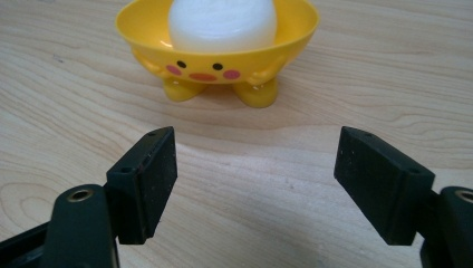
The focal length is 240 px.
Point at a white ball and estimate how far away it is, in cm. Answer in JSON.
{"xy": [222, 22], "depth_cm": 13.1}
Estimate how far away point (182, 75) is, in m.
0.147
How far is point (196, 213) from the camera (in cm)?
14.0
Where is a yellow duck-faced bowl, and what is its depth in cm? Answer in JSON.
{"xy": [201, 65], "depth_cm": 13.3}
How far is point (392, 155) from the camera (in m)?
0.075
